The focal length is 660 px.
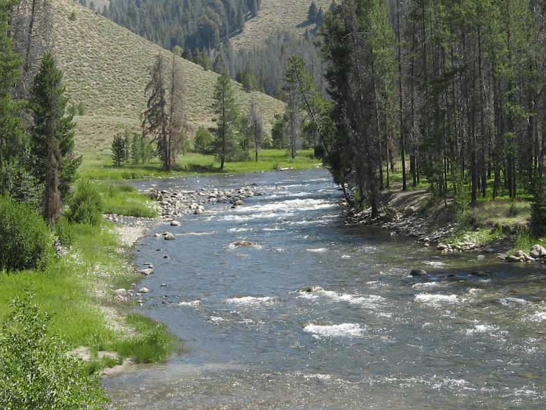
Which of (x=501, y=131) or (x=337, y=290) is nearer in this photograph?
(x=337, y=290)

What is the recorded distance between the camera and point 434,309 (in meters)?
23.0

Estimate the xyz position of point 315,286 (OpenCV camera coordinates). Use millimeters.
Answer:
(1613, 3164, 26462)

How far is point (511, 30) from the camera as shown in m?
46.1

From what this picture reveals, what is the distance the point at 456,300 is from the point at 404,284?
303 cm

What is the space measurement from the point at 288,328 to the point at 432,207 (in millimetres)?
23445

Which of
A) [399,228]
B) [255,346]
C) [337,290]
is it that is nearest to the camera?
[255,346]

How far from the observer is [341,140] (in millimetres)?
45143

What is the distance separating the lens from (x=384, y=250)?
34458mm

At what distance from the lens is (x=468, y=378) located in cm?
1667

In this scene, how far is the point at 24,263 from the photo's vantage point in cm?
2426

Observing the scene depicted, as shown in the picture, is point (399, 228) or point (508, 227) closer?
point (508, 227)

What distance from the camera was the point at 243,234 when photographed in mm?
40273

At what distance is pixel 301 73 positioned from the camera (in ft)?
186

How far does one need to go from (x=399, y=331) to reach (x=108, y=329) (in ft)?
28.5

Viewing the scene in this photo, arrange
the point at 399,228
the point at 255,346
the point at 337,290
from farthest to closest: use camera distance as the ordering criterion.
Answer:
the point at 399,228
the point at 337,290
the point at 255,346

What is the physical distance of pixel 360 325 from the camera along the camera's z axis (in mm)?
21348

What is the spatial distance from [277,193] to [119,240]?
28.2 metres

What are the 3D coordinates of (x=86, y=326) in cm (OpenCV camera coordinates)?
(-547, 355, 1923)

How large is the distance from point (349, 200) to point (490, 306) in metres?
24.6

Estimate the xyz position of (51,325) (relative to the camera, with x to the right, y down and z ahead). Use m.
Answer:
(-6.07, 3.31, 17.88)

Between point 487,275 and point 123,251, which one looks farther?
point 123,251

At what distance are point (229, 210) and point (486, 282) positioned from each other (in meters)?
28.1
